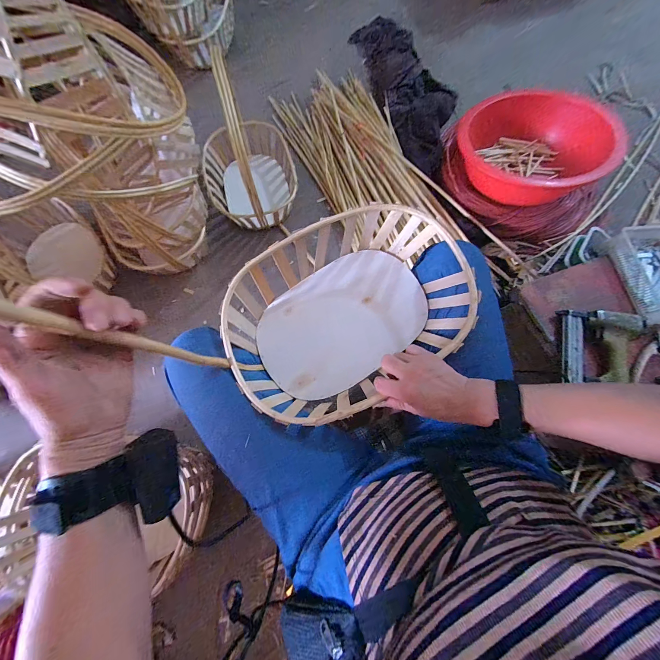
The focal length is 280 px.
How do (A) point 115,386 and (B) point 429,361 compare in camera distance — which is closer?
(A) point 115,386

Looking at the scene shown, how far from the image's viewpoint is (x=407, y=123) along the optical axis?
1.05 metres

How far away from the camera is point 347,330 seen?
0.53 meters

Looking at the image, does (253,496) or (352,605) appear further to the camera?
(253,496)

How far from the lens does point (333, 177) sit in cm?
103.0

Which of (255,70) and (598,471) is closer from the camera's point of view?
(598,471)

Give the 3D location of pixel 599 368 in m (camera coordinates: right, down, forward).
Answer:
(0.576, 0.082, 0.604)

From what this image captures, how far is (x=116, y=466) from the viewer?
0.24m

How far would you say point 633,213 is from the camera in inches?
43.71

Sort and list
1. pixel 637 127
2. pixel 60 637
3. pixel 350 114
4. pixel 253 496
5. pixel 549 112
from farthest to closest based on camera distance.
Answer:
pixel 637 127 → pixel 350 114 → pixel 549 112 → pixel 253 496 → pixel 60 637

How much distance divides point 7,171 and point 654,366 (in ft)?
4.30

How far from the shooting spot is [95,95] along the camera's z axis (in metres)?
0.46

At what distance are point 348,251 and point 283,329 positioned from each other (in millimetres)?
201

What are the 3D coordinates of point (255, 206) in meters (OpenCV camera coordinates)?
(-0.212, -0.354, 0.811)

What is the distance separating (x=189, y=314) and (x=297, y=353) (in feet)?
1.96

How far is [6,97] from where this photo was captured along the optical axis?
1.325 feet

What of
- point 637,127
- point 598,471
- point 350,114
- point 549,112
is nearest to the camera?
point 598,471

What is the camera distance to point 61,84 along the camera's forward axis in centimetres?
42.9

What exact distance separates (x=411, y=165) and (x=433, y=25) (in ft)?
4.38

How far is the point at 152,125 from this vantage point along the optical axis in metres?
0.54

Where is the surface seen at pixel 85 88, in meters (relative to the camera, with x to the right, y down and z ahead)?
(-0.390, -0.385, 0.452)

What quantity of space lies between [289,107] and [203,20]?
46.6cm

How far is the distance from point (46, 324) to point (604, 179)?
5.314ft
